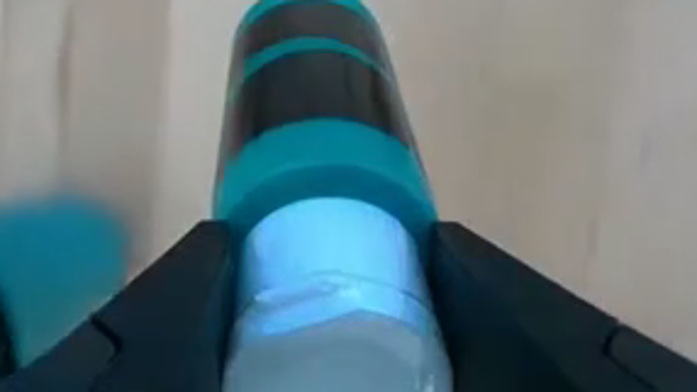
- Which of the point at 530,130 or the point at 247,176 is the shorter distance from the camera?
= point at 247,176
- What is the depth value of the point at 293,32, in millimeters?
= 141
- Could you work out the distance between the point at 59,305 and the point at 515,66, in millimeters?
= 200
- How far is the point at 293,32 located from the point at 247,176, in millimeters?
= 42
